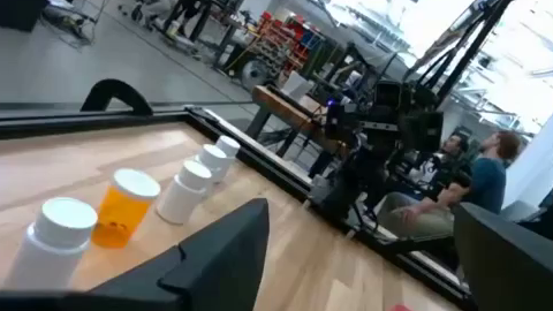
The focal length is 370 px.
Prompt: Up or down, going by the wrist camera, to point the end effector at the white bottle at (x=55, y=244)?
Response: down

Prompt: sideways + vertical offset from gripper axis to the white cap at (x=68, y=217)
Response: left: 19.7 centimetres, down: 7.4 centimetres

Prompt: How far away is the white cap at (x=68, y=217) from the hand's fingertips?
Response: 24.8 centimetres

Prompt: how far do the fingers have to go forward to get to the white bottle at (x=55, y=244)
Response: 12.0 centimetres

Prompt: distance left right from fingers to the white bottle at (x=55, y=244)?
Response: left: 20.1 centimetres

